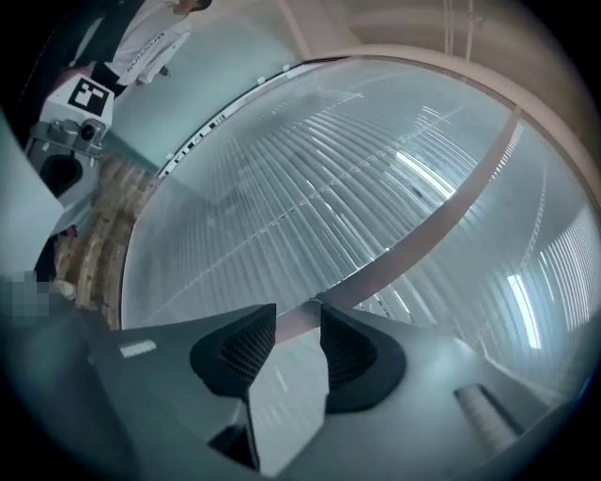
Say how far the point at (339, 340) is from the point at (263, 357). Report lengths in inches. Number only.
2.2
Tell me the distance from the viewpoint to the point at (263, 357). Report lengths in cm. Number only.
8.0
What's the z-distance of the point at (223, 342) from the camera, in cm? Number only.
4.5
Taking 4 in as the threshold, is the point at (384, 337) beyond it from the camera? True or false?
False
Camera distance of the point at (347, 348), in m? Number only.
0.062
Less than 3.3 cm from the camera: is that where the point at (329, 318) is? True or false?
False
